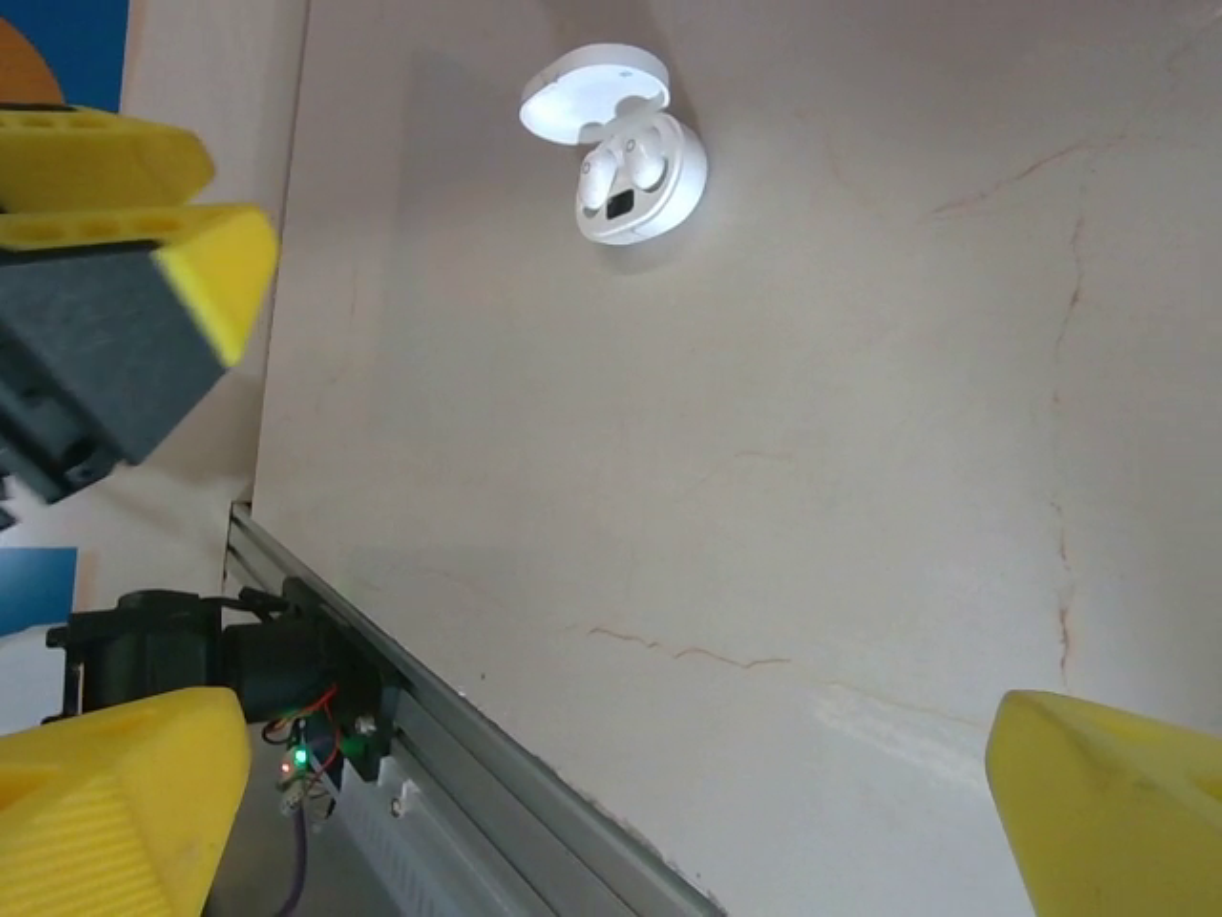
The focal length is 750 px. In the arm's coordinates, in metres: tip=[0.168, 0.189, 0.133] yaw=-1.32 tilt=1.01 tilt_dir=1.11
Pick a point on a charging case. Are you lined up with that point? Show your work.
Charging case: at (600, 94)
Going straight down, the gripper lands at: (1026, 647)
Gap right in the image ≈ -0.114 m
Gap up in the image ≈ 0.178 m
Image right, in the arm's axes = (cos(yaw), sin(yaw)) = (cos(-1.32), sin(-1.32)) = (0.248, -0.969)
Image up, in the arm's axes = (-sin(yaw), cos(yaw)) = (0.969, 0.248)
Move = gap right × image right + gap up × image up = -0.114 × (0.248, -0.969) + 0.178 × (0.969, 0.248) = (0.144, 0.155) m
Goal = tip + move = (0.168, 0.189) + (0.144, 0.155) = (0.312, 0.344) m
Length of the move = √(0.144² + 0.155²) = 0.212 m
Lined up (within 0.02 m)? 0.212 ≥ 0.02, so no
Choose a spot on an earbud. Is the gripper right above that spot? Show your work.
Earbud: at (642, 151)
Going straight down, the gripper lands at: (1026, 647)
Gap right in the image ≈ -0.104 m
Gap up in the image ≈ 0.156 m
Image right, in the arm's axes = (cos(yaw), sin(yaw)) = (cos(-1.32), sin(-1.32)) = (0.248, -0.969)
Image up, in the arm's axes = (-sin(yaw), cos(yaw)) = (0.969, 0.248)
Move = gap right × image right + gap up × image up = -0.104 × (0.248, -0.969) + 0.156 × (0.969, 0.248) = (0.125, 0.139) m
Goal = tip + move = (0.168, 0.189) + (0.125, 0.139) = (0.293, 0.328) m
Length of the move = √(0.125² + 0.139²) = 0.187 m
Lined up (within 0.02 m)? 0.187 ≥ 0.02, so no
